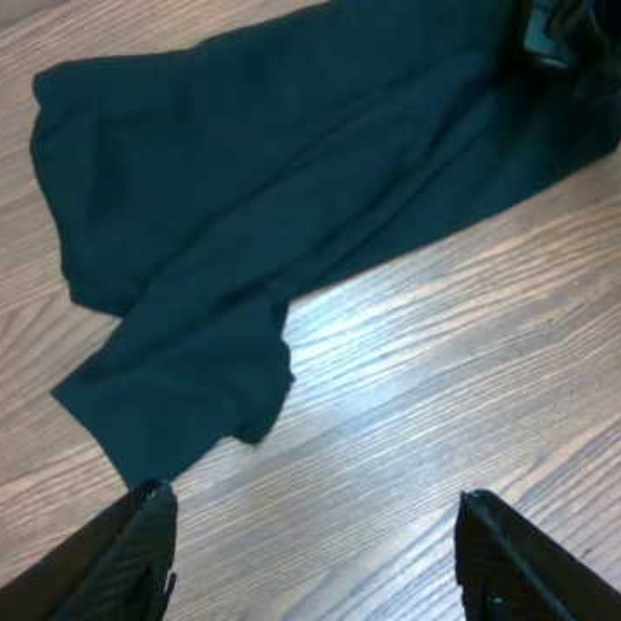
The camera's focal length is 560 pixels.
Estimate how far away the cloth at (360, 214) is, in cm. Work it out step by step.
Actual size ≈ 45.0 cm
Edge pixels: (69, 282), (590, 161)
Size in the image = √((590 − 69)² + (282 − 161)²) = 535 px
Distance from the camera = focal length × actual size ÷ size in the image = 560 × 45.0 ÷ 535 = 47.1 cm
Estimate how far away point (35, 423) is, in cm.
42.8
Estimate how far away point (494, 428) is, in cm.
43.7
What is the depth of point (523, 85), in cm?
49.7
